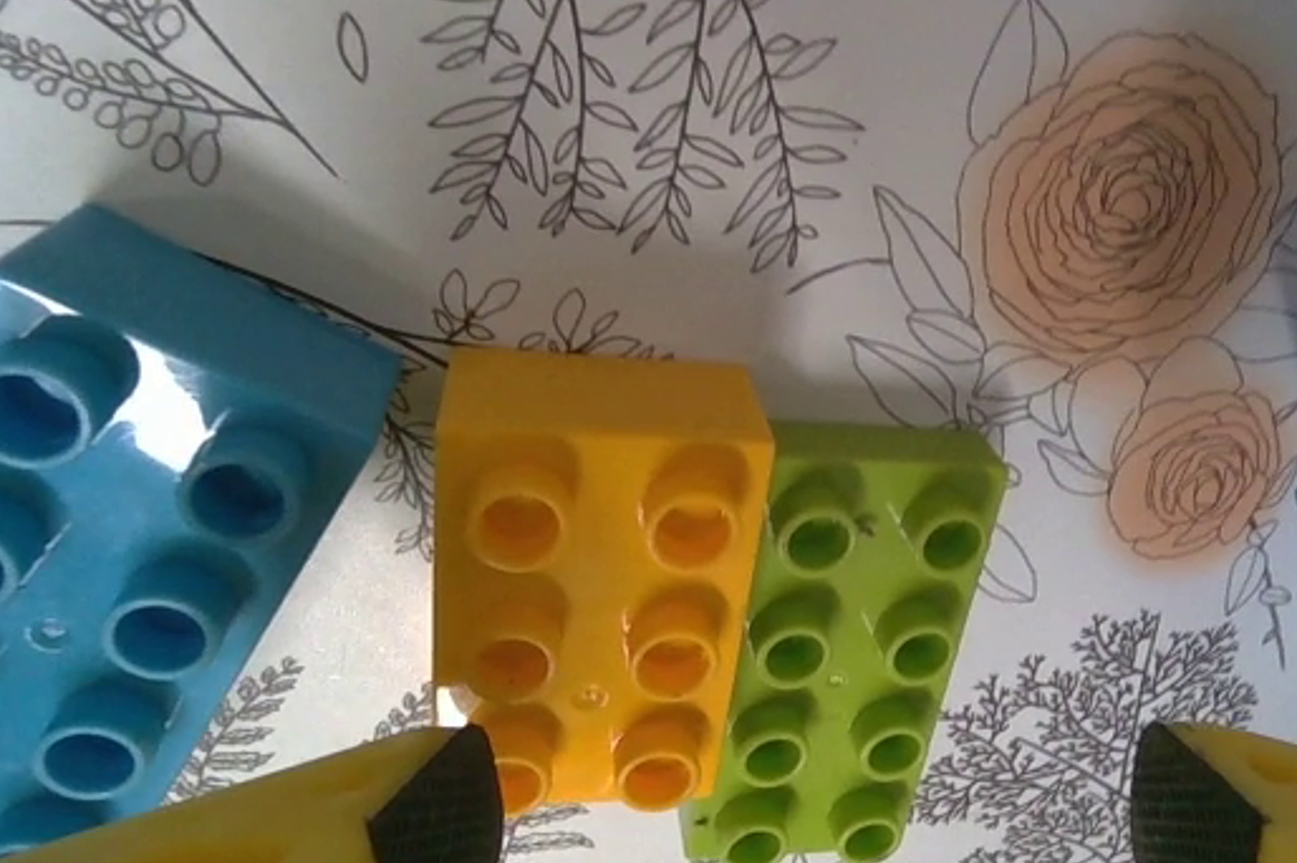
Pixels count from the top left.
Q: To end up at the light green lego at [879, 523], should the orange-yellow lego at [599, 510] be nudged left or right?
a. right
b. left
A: a. right
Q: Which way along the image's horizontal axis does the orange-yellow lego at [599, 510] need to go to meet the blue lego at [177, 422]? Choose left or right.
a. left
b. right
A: a. left
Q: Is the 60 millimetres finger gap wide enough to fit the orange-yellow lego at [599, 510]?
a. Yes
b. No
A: a. Yes
